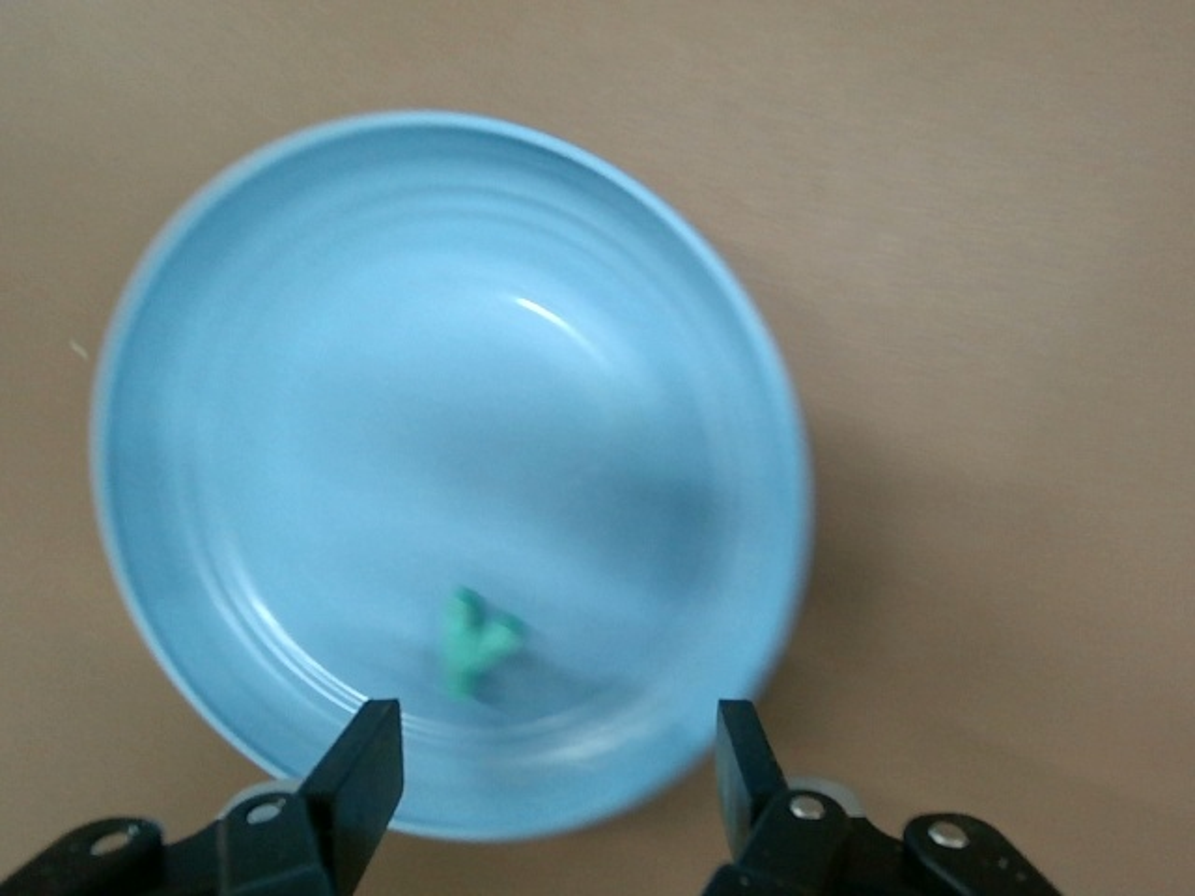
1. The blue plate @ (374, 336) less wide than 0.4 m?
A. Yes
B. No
A.
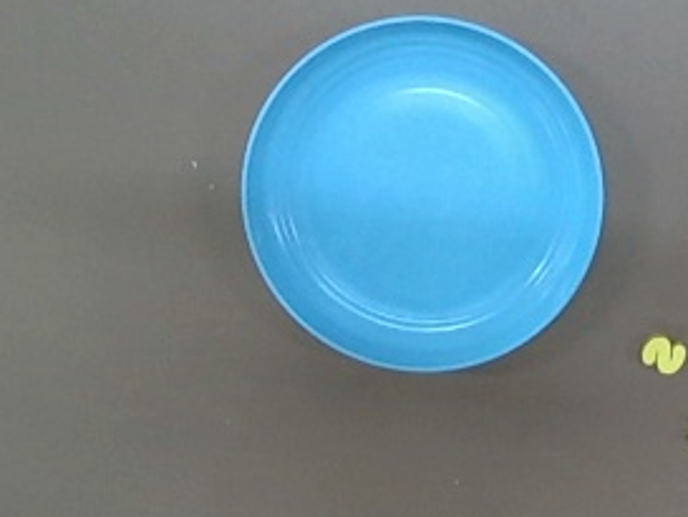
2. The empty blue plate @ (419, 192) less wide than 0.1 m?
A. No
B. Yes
A.
